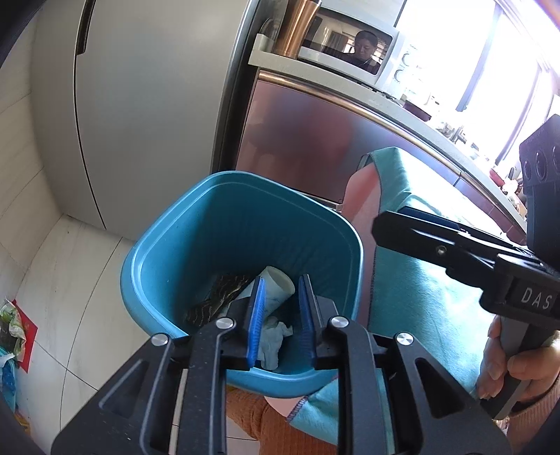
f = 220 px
The blue bin at (168, 245) is how far from the camera? Report lengths in mm. Roughly is fine. 188
Is the separation between point (417, 170) and the camera under 800 mm? Write 1 for yes and 0 for no. 1
